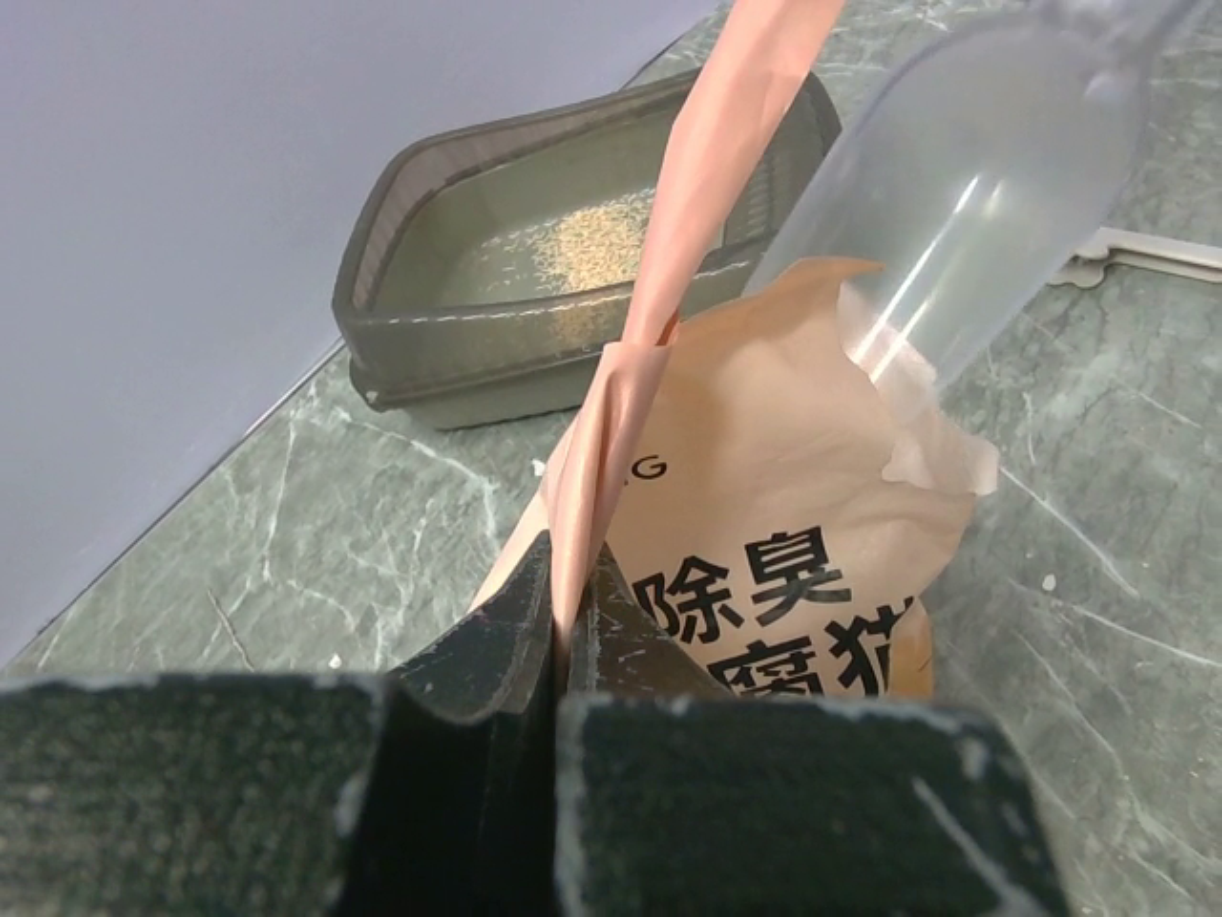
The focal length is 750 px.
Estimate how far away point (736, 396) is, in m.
0.153
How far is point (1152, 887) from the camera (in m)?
0.260
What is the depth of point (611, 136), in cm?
59.6
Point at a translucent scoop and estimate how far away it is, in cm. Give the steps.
Pixel: (990, 153)
Edge pixels: (886, 83), (1095, 228)
Span in pixels = √((1095 − 886)² + (228 − 83)²) = 254 px
True span ≈ 5.5 cm
Distance from the camera = focal length × true span ÷ span in pixels = 750 × 5.5 ÷ 254 = 16.2 cm
